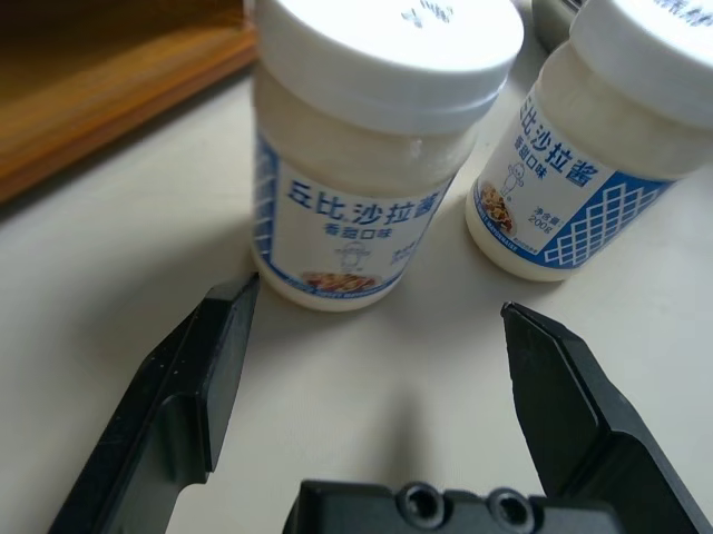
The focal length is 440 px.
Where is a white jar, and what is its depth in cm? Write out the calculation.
Position in the image: (613, 125)
Endpoints: (531, 90), (680, 177)
Span in the image = sqrt((680 - 531)^2 + (177 - 90)^2) = 173 px
Actual span: about 5.1 cm
Distance = focal length * actual span / span in the image = 440 * 5.1 / 173 = 13.0 cm
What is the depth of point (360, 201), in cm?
10.3
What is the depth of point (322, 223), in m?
0.110
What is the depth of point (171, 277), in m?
0.144
